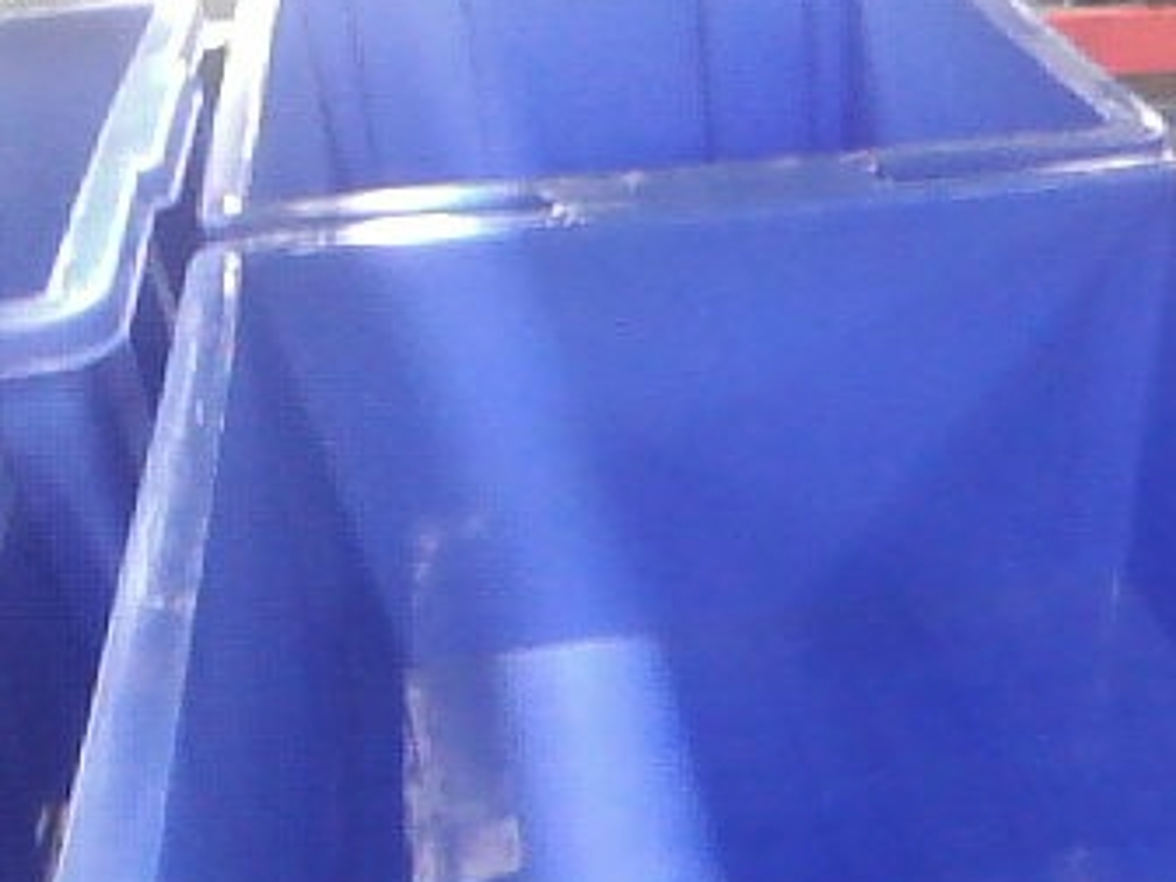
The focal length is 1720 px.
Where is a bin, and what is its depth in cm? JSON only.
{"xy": [621, 50], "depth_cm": 102.2}
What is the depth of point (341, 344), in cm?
58.3
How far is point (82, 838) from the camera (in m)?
0.318
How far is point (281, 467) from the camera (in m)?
0.538
